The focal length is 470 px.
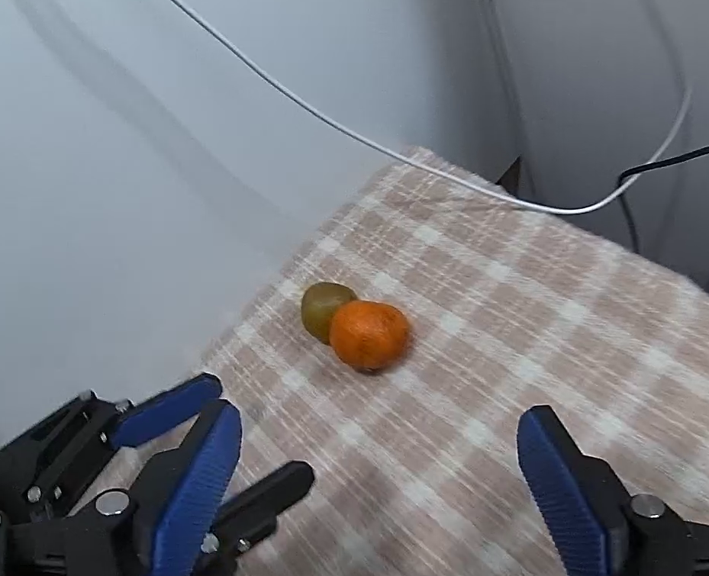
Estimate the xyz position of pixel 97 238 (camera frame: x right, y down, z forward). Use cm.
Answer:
(-13.5, -2.6, 21.9)

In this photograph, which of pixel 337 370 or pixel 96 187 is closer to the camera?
pixel 96 187

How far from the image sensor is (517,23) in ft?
1.027

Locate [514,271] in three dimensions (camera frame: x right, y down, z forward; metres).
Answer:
(0.084, -0.009, 0.239)

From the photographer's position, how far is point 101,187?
21.0 centimetres

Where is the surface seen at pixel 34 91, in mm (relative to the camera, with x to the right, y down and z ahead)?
(-147, -89, 164)

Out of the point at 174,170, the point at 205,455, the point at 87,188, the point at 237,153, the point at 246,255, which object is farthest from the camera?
the point at 246,255

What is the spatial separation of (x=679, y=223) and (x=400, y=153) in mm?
255

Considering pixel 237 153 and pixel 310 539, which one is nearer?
pixel 310 539

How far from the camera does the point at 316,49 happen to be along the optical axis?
25.4 centimetres

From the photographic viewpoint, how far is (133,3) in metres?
0.174

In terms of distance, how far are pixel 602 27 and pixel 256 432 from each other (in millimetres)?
348

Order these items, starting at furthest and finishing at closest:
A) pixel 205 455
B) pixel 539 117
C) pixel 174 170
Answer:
pixel 539 117 → pixel 174 170 → pixel 205 455

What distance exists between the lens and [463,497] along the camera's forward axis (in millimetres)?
190

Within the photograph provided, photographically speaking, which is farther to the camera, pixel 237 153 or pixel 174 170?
pixel 237 153

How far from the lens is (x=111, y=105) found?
194mm

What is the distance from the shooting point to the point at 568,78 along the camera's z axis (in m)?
0.320

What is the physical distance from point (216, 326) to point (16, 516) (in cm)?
18.2

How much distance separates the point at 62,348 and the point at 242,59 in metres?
0.188

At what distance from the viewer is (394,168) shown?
31.3cm

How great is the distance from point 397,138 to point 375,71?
0.057 metres

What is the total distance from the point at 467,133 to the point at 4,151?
0.343 m

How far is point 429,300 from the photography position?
253 millimetres
